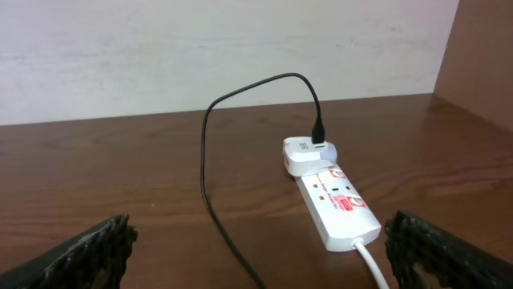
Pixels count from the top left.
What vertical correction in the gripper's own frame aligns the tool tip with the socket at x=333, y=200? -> Down by 11.6 cm
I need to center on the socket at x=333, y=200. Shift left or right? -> Right
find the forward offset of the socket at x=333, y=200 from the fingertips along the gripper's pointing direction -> 17.9 cm
